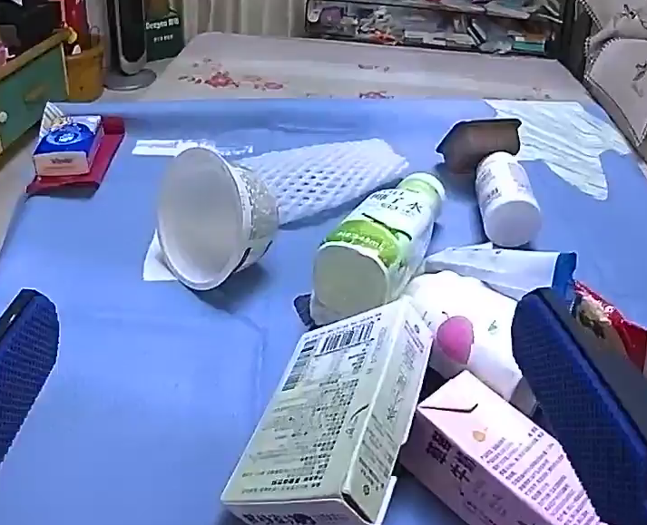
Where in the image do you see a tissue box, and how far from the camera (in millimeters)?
(70, 147), 465 millimeters

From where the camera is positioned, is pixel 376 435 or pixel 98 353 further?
pixel 98 353

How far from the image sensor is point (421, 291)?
0.328m

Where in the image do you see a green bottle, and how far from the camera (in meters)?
[378,242], 0.336 meters

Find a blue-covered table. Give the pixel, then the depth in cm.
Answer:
[120,410], 30.5 cm

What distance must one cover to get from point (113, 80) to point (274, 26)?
0.941m

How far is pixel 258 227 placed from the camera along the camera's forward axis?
1.194 ft

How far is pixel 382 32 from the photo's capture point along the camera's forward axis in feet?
8.196

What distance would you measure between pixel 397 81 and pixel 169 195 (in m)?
1.882

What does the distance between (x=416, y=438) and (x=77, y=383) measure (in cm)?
19.9

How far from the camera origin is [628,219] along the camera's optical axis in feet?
1.553

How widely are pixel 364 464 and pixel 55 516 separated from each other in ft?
0.534

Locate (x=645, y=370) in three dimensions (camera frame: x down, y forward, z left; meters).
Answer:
(0.069, 0.277, -0.181)

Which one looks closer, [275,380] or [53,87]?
[275,380]

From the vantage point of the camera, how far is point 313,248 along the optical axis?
42.7 cm

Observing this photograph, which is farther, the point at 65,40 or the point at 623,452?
the point at 65,40

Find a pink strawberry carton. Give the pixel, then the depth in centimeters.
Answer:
(510,482), 23.1 centimeters

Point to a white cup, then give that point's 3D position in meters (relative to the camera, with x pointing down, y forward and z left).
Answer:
[210,215], at (-0.031, 0.373, 0.076)

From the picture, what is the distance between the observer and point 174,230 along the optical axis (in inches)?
15.64

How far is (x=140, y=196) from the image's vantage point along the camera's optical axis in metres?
0.466

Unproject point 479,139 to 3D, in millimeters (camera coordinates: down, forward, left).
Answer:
(-105, 475, -140)

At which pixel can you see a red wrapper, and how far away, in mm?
(614, 328), 282 mm

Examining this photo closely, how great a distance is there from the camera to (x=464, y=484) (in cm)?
25.6
